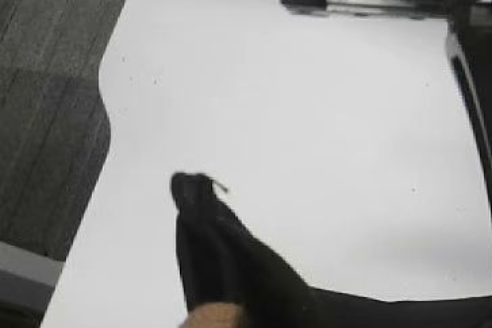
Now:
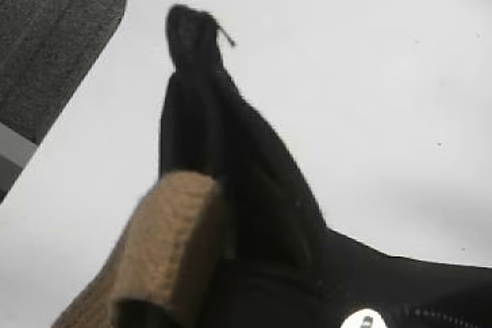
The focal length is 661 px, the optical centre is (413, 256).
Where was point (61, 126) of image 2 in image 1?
[79, 252]
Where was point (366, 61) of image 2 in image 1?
[331, 133]
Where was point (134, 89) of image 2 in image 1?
[135, 206]
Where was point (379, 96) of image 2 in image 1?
[349, 161]
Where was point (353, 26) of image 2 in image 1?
[313, 104]
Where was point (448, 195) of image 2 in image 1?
[428, 235]
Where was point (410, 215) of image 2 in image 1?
[398, 260]
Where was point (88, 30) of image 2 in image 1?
[75, 140]
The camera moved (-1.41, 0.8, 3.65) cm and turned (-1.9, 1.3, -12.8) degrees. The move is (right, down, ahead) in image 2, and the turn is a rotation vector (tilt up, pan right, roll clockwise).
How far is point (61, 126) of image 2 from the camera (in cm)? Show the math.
Same point in image 1: (79, 252)
Lens distortion: small
Without the rotation = (79, 252) rotated by (1.9, -1.3, 12.8) degrees = (71, 153)
Disparity in y = 153 − 126 = 27 px
Pixels from centre = 153 − 256 = -103 px
Depth = (focal length × move down − pixels from centre × move ahead) / disparity = (661 × 0.8 − (-103) × 3.65) / 27 = (528.8 − (-375.95)) / 27 = 904.75 / 27 = 33.5 cm
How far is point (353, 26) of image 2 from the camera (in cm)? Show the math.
Same point in image 1: (313, 104)
Lens distortion: small
Without the rotation = (313, 104) rotated by (1.9, -1.3, 12.8) degrees = (336, 60)
Disparity in y = 60 − 26 = 34 px
Pixels from centre = 60 − 256 = -196 px
Depth = (focal length × move down − pixels from centre × move ahead) / disparity = (661 × 0.8 − (-196) × 3.65) / 34 = (528.8 − (-715.4)) / 34 = 1244.2 / 34 = 36.6 cm
